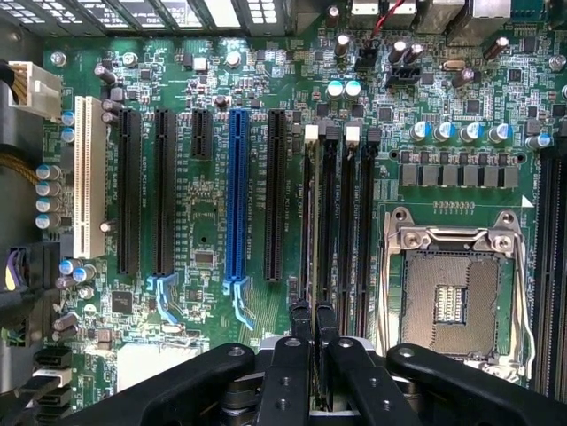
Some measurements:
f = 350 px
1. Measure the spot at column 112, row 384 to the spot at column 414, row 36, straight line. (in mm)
Roughly 257 millimeters in a straight line.
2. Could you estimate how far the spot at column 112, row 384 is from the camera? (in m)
It's 0.201 meters away.
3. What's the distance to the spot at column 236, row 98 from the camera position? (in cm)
The depth is 19.1 centimeters.
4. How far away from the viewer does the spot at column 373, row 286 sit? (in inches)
It's about 7.4 inches away.
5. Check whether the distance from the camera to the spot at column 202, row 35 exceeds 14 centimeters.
Yes
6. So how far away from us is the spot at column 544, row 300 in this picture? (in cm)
The depth is 18.2 centimeters.
